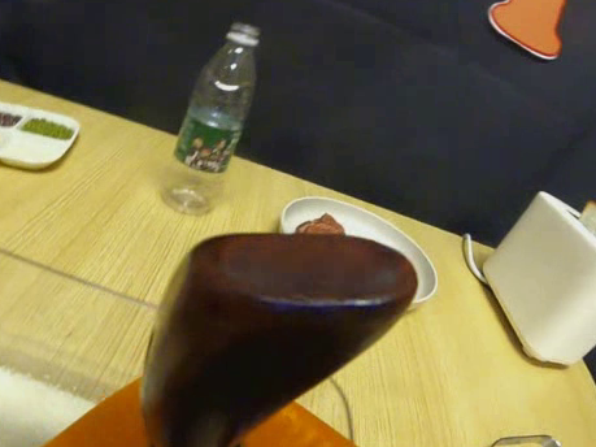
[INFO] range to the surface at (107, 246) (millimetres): 337
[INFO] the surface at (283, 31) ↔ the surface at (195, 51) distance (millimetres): 152
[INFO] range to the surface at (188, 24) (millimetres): 585
